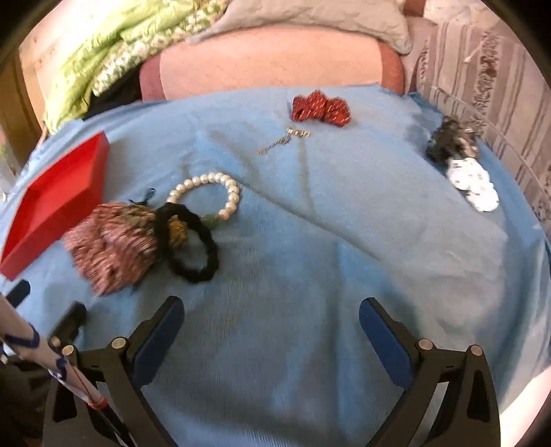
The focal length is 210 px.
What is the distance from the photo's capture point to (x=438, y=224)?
0.16m

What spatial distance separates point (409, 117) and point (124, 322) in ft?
1.75

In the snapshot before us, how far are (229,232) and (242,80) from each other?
0.51 metres

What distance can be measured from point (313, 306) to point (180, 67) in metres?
0.64

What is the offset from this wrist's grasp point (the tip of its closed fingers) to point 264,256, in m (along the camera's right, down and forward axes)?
(-0.006, -0.023, 0.018)

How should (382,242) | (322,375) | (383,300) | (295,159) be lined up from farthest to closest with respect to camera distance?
(295,159) > (382,242) > (383,300) > (322,375)

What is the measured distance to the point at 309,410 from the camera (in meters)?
0.09

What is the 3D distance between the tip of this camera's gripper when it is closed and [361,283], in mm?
59

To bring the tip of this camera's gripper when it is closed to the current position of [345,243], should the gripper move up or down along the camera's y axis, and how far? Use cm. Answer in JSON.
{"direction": "up", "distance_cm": 3.1}

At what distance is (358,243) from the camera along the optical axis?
150 mm

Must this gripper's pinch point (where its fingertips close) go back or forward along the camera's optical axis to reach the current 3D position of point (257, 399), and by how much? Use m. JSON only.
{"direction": "back", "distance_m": 0.039}

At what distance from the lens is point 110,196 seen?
20.5 cm

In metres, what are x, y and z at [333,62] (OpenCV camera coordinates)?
(0.170, -0.478, 0.411)

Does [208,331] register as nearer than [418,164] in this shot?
Yes

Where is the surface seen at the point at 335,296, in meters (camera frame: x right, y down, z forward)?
(0.040, 0.038, 0.125)

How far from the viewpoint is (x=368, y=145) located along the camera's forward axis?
0.24 metres

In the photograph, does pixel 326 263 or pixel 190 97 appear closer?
pixel 326 263

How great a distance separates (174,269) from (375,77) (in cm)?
67.8

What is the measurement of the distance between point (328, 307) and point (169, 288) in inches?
4.20

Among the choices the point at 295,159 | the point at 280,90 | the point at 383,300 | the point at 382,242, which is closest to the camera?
the point at 383,300

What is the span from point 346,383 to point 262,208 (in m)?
0.14

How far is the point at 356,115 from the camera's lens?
0.989 ft

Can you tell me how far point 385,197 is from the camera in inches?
7.08

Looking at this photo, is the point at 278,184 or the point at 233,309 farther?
the point at 278,184

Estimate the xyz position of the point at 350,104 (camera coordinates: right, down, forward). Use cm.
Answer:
(15.6, -26.4, 33.9)

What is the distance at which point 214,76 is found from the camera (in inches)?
16.95

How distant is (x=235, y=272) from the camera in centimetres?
14.0
